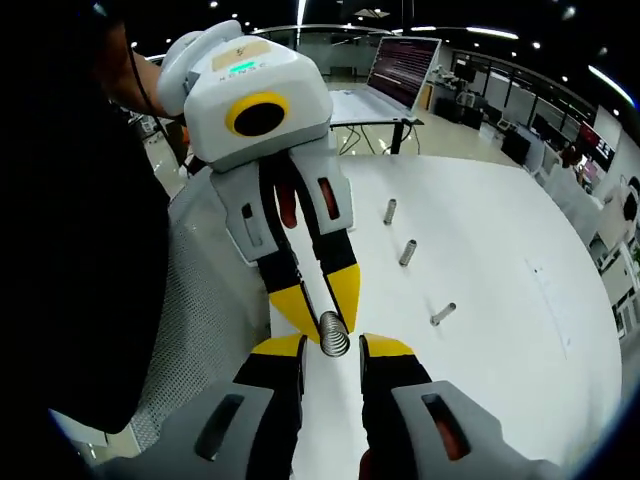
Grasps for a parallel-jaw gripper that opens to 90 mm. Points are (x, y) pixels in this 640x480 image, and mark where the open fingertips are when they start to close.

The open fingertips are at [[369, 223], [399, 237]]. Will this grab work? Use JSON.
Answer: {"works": false, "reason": "misses"}

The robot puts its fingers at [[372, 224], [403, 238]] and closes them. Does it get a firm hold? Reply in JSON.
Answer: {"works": false, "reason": "misses"}

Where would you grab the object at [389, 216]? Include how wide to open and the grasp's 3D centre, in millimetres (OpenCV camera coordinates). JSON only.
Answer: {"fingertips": [[380, 208], [399, 219]], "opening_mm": 44, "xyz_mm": [116, -58, 386]}

